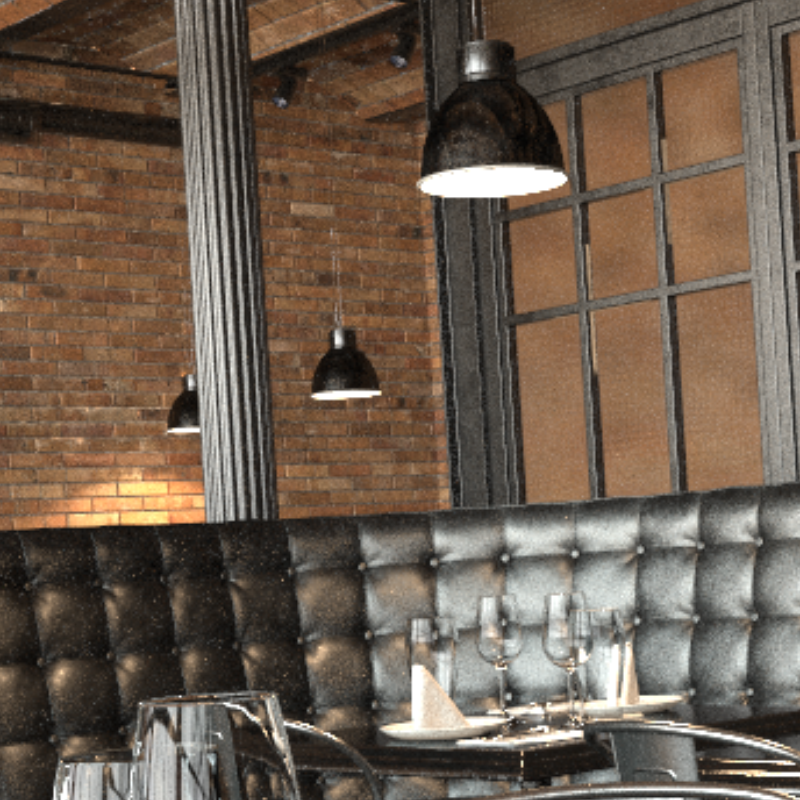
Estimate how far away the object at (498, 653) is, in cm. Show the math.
Edge pixels: (499, 596), (499, 710)
Actual span ≈ 21.7 cm
Span in pixels = 710 - 596 = 114 px
Focal length ≈ 2060 px
Distance from the camera = focal length * actual span / span in pixels = 2060 * 21.7 / 114 = 392.1 cm
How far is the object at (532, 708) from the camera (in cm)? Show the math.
Edge pixels: (493, 710), (582, 707)
Actual span ≈ 18.2 cm
Span in pixels = sqrt((582 - 493)^2 + (710 - 707)^2) = 89 px
Distance from the camera = focal length * actual span / span in pixels = 2060 * 18.2 / 89 = 421.3 cm
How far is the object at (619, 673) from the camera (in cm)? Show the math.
Edge pixels: (570, 701), (684, 701)
Actual span ≈ 22.4 cm
Span in pixels = 684 - 570 = 114 px
Distance from the camera = focal length * actual span / span in pixels = 2060 * 22.4 / 114 = 404.8 cm
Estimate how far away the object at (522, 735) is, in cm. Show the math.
Edge pixels: (454, 737), (587, 736)
Actual span ≈ 22.9 cm
Span in pixels = sqrt((587 - 454)^2 + (737 - 736)^2) = 133 px
Distance from the camera = focal length * actual span / span in pixels = 2060 * 22.9 / 133 = 354.7 cm
